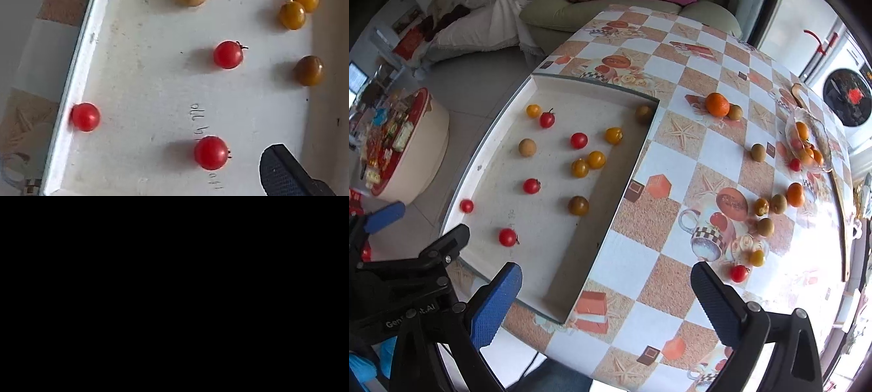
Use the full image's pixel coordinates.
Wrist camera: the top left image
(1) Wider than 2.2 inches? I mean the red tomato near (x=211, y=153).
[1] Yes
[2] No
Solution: 2
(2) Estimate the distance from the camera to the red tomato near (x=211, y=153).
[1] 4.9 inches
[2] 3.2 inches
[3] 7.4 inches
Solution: 3
